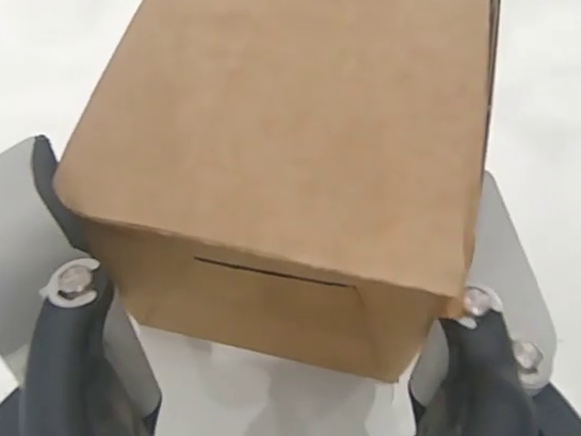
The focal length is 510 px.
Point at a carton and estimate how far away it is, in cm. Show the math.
Location: (294, 117)
Edges: (93, 94), (479, 195)
Size in pixels = sqrt((479 - 93)**2 + (195 - 94)**2) = 399 px
Physical size ~ 8.1 cm
Depth = focal length * physical size / size in pixels = 510 * 8.1 / 399 = 10.4 cm
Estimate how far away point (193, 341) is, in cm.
15.8
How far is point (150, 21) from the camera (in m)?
0.121
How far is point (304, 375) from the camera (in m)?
0.152
